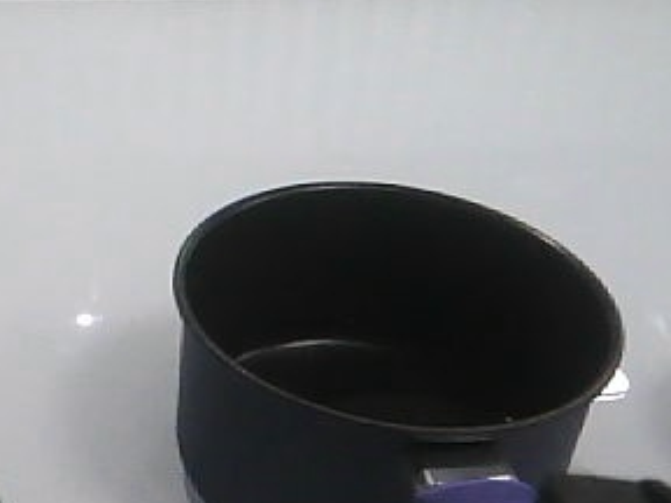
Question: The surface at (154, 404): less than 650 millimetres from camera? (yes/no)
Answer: Yes.

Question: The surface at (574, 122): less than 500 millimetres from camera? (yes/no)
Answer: No.

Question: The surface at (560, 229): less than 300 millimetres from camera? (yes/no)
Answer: No.

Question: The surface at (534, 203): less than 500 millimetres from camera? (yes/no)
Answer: No.

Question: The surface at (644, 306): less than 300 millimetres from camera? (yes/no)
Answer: No.

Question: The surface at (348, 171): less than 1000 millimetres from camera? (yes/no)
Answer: Yes.

